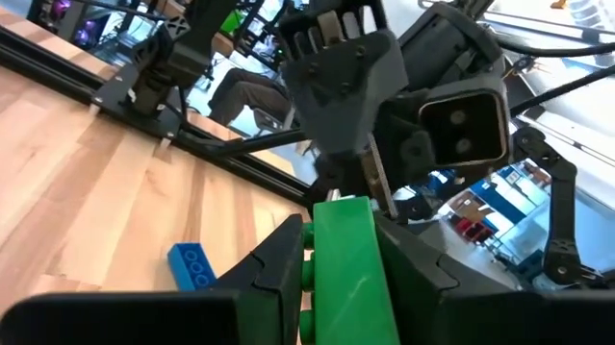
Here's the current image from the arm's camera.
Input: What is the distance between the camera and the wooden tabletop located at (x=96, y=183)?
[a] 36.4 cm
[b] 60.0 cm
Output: a
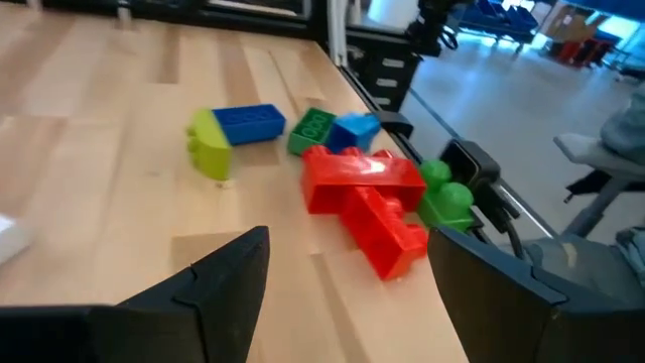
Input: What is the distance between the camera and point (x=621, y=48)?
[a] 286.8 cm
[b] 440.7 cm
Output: b
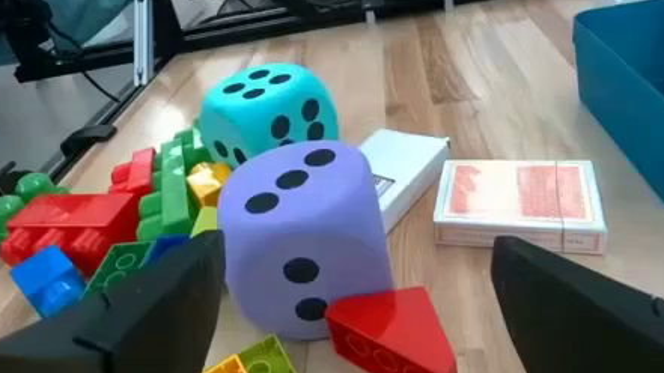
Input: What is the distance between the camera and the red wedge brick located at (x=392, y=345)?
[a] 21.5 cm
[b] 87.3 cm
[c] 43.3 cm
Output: a
